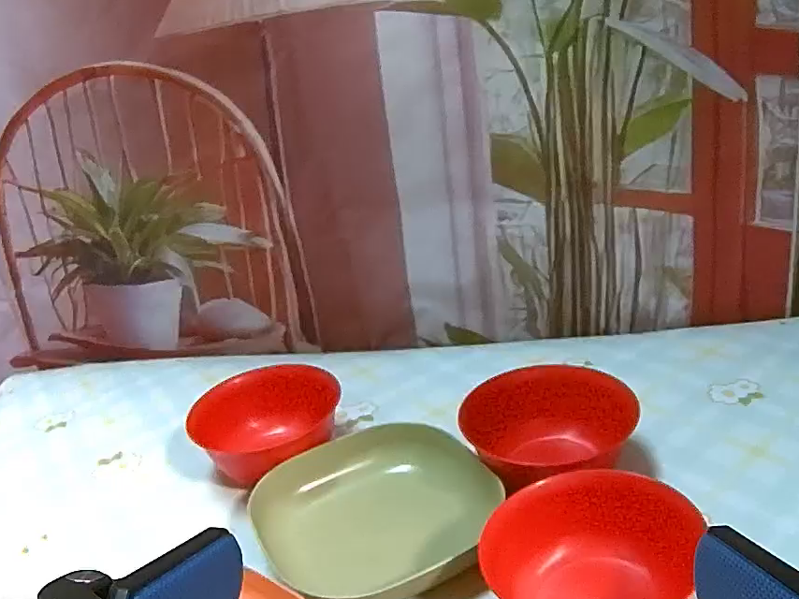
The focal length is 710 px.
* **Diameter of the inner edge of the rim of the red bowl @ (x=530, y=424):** 4.3 inches
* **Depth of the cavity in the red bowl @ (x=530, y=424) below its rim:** 1.7 inches
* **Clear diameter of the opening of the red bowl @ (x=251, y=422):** 4.1 inches
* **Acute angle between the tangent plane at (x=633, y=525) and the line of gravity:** 23°
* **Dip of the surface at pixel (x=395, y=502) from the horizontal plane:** 4°
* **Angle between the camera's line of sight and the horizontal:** 23°
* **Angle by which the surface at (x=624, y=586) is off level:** 8°
